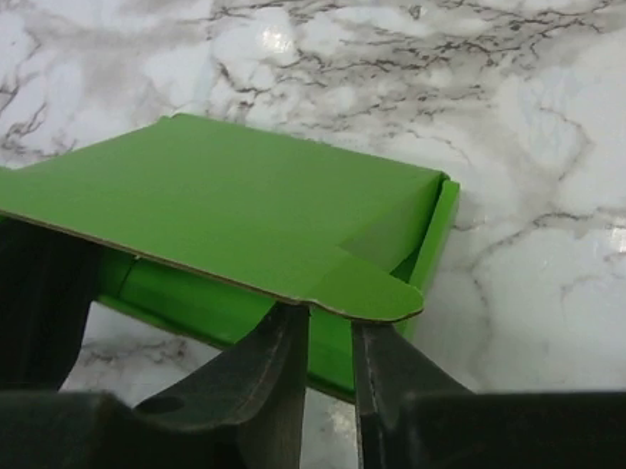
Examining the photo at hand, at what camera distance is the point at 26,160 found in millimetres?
304

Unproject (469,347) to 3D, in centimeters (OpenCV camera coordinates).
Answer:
(5.8, 4.2, 20.5)

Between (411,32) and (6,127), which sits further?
(6,127)

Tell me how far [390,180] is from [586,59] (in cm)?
8.9

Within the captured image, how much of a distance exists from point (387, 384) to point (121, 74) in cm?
25.0

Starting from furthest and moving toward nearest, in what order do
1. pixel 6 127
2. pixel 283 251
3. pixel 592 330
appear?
pixel 6 127 > pixel 592 330 > pixel 283 251

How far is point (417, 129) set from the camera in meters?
0.222

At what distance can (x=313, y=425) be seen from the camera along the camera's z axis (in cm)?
22.6

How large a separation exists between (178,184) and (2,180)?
1.99 inches

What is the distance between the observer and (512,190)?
0.673ft

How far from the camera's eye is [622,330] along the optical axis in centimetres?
18.6

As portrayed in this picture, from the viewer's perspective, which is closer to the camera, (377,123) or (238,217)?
(238,217)

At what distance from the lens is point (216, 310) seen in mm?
195

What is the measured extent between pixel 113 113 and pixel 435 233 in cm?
18.0

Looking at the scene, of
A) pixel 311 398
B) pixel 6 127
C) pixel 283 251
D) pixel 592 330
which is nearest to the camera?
pixel 283 251

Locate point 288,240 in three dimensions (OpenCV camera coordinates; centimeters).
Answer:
(-0.6, 0.1, 14.4)

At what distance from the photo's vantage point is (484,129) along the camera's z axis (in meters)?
0.212

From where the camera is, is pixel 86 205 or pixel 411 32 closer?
pixel 86 205

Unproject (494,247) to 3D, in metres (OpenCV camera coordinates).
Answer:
(0.068, 0.005, 0.206)

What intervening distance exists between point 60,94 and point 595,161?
0.857 ft

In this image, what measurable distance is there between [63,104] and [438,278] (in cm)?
21.5

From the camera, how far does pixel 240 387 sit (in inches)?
3.36

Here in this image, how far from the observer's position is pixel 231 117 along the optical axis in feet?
0.844
